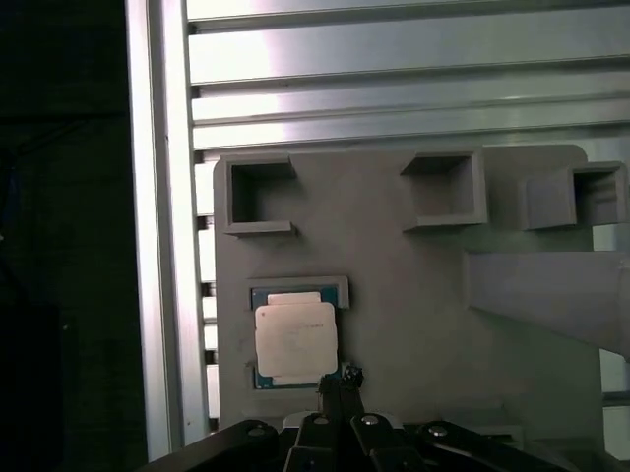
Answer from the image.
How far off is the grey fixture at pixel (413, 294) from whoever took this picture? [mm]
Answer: 223 millimetres, roughly.
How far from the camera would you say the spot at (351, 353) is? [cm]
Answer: Its depth is about 22 centimetres.
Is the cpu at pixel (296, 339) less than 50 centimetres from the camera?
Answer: Yes
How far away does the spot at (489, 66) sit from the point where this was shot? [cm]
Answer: Maybe 23 centimetres.
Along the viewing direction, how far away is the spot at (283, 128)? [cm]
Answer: The depth is 23 centimetres.
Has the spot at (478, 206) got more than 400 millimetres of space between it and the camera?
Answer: No
